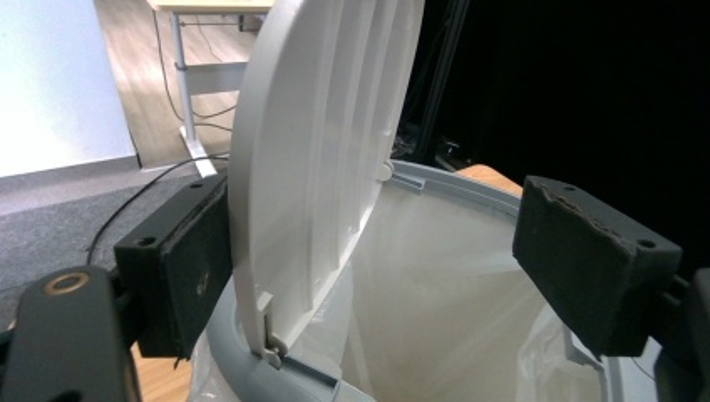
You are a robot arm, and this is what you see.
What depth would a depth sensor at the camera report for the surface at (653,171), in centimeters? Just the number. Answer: 106
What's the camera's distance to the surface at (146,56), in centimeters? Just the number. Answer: 265
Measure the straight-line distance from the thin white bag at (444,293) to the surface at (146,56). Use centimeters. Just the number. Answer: 307
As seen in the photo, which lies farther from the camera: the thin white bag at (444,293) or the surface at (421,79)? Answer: surface at (421,79)
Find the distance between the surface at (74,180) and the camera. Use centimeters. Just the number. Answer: 146
